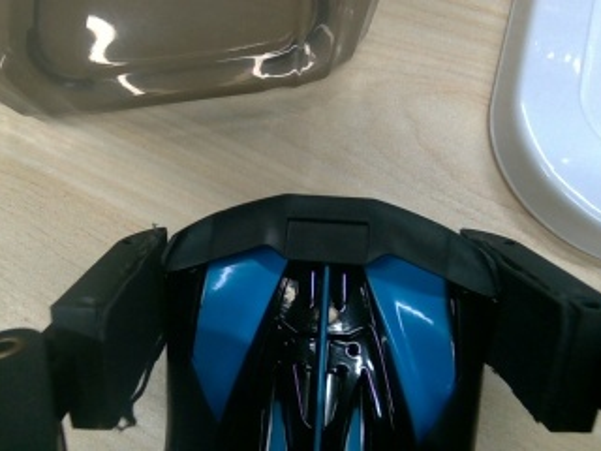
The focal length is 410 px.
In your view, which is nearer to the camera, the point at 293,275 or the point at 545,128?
the point at 293,275

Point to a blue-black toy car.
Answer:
(320, 346)

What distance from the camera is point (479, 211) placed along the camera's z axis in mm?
121

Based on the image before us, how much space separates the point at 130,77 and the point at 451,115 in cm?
10.6

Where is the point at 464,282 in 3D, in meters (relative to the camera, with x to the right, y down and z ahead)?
(0.030, 0.011, 0.078)

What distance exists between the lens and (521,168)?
119 millimetres

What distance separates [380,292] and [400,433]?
2.5cm

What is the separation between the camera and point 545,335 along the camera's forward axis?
7.0cm

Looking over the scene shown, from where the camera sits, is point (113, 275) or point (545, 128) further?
point (545, 128)

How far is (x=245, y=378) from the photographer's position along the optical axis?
0.074 meters

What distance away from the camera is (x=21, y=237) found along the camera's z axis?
12.1 centimetres

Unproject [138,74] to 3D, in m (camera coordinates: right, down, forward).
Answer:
(-0.055, -0.051, 0.135)

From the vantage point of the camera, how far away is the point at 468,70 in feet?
0.438

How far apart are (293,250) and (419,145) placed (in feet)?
0.229

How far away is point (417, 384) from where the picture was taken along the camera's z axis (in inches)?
2.90

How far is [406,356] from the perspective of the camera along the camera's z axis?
0.074 metres

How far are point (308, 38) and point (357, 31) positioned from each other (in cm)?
1.7

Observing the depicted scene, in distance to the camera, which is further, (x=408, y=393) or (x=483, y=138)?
(x=483, y=138)
